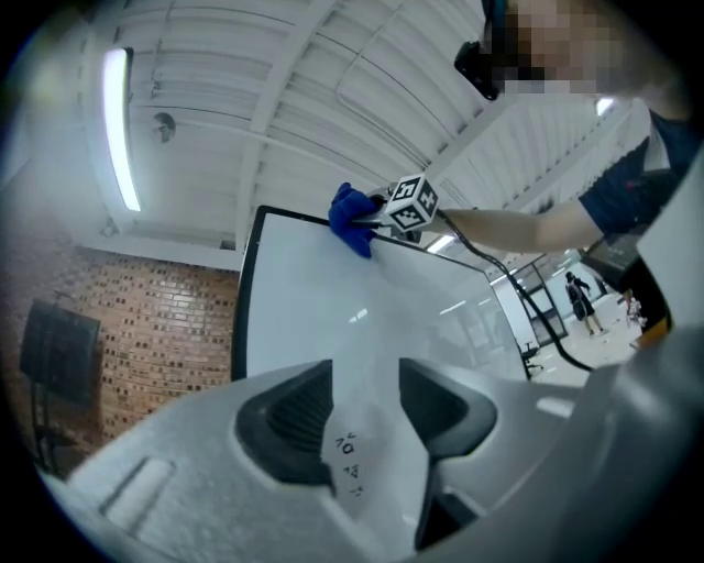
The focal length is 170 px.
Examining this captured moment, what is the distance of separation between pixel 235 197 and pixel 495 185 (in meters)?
3.080

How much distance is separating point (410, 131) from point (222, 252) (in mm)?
2130

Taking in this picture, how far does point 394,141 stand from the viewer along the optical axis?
123.8 centimetres

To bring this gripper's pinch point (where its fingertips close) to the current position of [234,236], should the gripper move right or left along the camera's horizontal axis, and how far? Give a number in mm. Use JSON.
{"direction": "left", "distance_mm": 1458}

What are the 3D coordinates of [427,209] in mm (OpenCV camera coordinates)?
(112, -125, 261)

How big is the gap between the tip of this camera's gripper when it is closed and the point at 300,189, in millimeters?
1860

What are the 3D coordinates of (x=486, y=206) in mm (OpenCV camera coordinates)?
(1870, -1142, 2023)

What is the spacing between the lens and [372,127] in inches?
43.50

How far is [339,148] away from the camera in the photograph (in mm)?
1249

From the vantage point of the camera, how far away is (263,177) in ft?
4.328

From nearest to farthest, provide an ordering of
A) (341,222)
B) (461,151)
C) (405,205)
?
(405,205), (341,222), (461,151)

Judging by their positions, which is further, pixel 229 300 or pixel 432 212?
pixel 229 300

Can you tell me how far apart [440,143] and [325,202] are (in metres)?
1.334

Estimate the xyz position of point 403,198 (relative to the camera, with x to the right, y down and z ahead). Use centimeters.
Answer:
(7.1, -14.2, 26.1)

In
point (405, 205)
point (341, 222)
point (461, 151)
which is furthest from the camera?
point (461, 151)

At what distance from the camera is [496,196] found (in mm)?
1853

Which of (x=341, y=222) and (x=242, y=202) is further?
(x=242, y=202)

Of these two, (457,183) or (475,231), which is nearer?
(475,231)

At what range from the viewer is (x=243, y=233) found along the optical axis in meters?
1.653

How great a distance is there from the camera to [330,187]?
1590 millimetres

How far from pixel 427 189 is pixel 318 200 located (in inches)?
68.01

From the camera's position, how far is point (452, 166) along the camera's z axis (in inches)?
48.32

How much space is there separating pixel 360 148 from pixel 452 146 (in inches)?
33.22

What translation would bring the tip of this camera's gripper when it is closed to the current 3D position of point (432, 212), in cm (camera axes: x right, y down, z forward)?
(11.9, -17.8, 16.1)

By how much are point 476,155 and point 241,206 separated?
8.245ft

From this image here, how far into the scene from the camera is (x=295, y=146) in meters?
1.150
